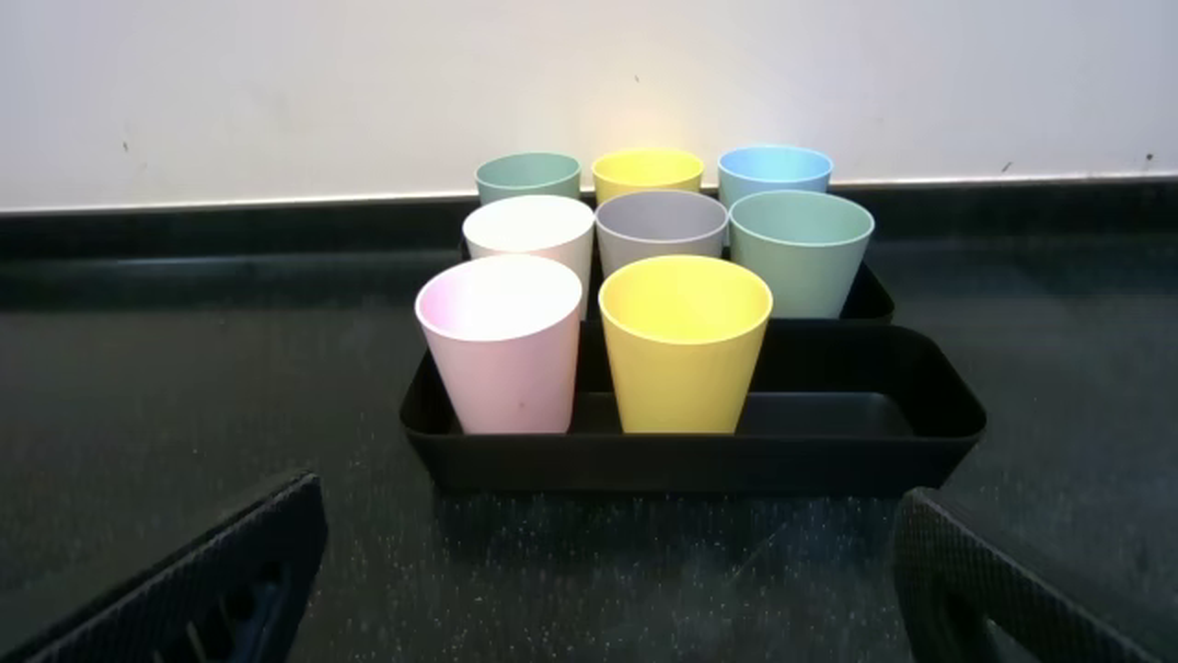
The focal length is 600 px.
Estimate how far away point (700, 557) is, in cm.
25.2
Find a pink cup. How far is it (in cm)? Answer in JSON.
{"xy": [497, 306], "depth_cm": 28.5}
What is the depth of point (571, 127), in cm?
44.8
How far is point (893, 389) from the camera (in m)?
0.314
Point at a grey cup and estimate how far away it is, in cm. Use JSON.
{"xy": [656, 223], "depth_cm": 35.9}
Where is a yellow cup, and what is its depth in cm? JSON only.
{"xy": [685, 302], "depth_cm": 28.7}
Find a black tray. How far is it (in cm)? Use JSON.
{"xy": [866, 415], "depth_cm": 31.3}
